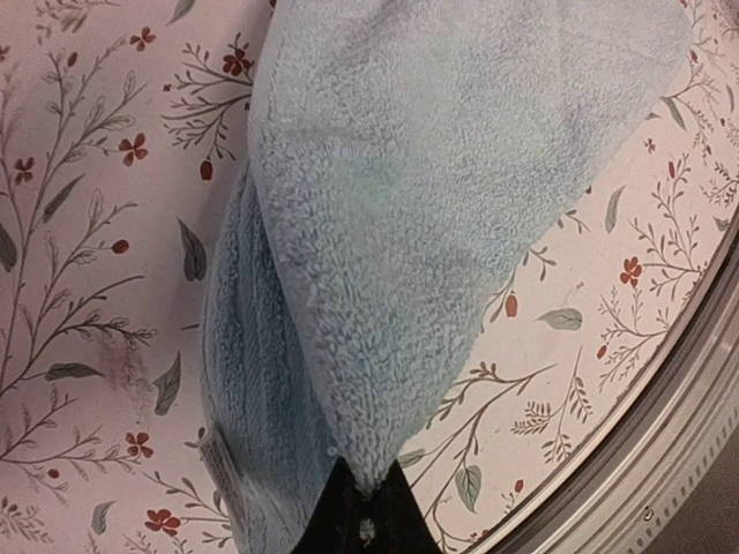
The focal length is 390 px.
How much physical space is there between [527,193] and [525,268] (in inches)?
1.43

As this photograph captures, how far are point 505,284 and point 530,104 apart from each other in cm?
8.5

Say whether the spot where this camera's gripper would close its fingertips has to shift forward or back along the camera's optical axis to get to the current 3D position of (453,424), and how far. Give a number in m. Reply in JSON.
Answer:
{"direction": "forward", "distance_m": 0.081}

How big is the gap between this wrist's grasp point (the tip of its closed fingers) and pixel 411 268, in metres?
0.081

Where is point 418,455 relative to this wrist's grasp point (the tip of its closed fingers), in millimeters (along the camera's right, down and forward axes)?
(25, 36, 79)

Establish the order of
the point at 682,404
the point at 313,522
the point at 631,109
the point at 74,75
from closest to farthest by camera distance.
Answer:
1. the point at 313,522
2. the point at 74,75
3. the point at 631,109
4. the point at 682,404

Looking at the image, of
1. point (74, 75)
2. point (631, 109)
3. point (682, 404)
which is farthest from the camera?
point (682, 404)

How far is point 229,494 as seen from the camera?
15.4cm

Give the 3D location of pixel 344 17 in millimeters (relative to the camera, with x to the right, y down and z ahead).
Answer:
(-10, -114, 151)

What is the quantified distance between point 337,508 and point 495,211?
0.133 m

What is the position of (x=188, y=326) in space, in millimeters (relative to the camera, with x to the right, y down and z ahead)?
(-74, 23, 152)

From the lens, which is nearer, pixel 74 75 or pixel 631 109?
pixel 74 75

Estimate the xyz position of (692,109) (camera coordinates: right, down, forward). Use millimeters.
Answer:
(235, -117, 199)

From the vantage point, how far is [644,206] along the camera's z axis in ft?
0.626

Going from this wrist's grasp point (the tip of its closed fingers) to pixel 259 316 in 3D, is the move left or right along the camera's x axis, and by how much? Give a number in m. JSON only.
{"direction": "left", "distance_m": 0.041}

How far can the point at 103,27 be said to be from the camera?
0.441ft

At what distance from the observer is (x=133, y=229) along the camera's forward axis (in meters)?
0.145

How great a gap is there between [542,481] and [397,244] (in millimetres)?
163

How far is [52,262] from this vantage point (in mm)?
138

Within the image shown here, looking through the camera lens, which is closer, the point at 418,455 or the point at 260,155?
the point at 260,155

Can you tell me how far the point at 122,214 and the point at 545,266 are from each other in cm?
19.5

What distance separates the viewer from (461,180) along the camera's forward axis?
15.7 centimetres

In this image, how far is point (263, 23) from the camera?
14.9 centimetres

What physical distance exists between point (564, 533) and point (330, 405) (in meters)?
0.224

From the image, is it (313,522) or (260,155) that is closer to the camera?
(313,522)

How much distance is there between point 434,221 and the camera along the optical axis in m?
0.155

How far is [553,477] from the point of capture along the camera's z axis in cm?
19.1
